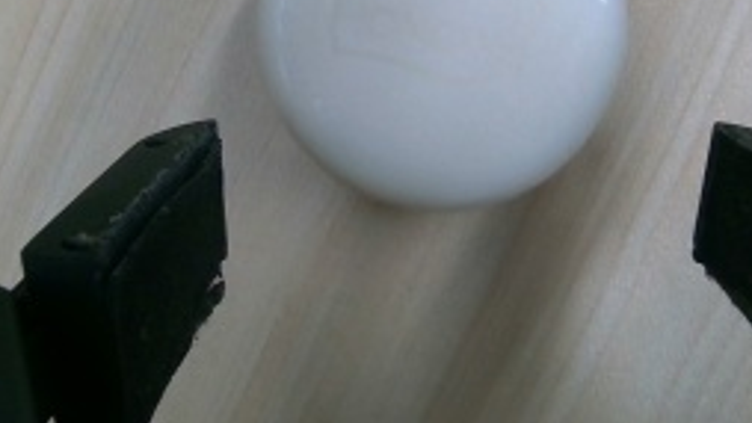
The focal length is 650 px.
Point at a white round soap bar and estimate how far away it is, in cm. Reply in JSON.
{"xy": [445, 22], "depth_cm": 10.6}
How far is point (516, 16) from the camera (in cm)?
10.6
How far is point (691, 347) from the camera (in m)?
0.137
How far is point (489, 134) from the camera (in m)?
0.106
